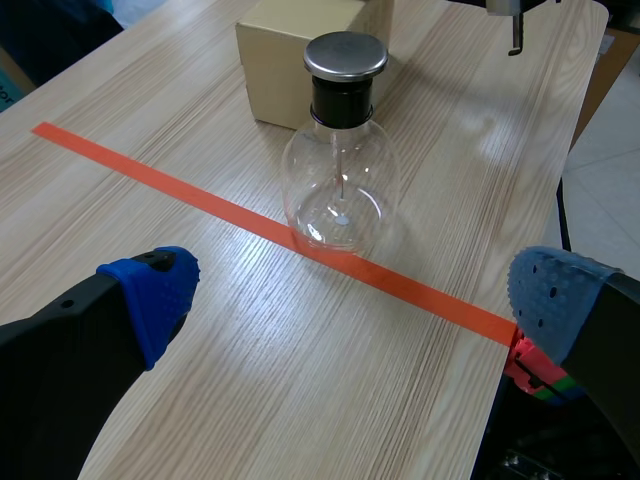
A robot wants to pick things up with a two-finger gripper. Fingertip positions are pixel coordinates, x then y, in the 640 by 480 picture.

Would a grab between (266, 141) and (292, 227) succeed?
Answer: No

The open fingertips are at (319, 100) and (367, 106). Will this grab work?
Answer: No

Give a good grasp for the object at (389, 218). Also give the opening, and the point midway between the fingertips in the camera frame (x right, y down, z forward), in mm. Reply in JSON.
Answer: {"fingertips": [[281, 96], [408, 111]], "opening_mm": 80, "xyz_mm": [12, -89, 241]}

